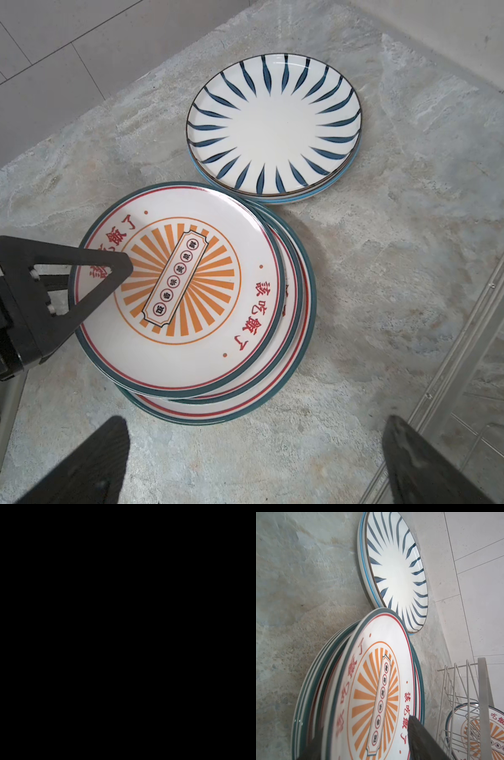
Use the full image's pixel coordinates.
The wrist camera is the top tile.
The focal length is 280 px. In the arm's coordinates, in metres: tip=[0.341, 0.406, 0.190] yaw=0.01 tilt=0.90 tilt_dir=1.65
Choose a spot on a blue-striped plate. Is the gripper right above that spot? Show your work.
Blue-striped plate: at (274, 126)
Where the gripper would land: (262, 420)
Gap right in the image ≈ 0.024 m
Gap up in the image ≈ 0.296 m
Image right, in the arm's axes = (cos(yaw), sin(yaw)) = (cos(0.01), sin(0.01)) = (1.000, 0.010)
Image up, in the arm's axes = (-sin(yaw), cos(yaw)) = (-0.010, 1.000)
Move = gap right * image right + gap up * image up = 0.024 * (1.000, 0.010) + 0.296 * (-0.010, 1.000) = (0.021, 0.296) m
Target = tip + move = (0.341, 0.406) + (0.021, 0.296) = (0.362, 0.702) m
Distance to move = sqrt(0.021^2 + 0.296^2) = 0.297 m
Lined up (within 0.02 m)? 0.297 >= 0.02, so no
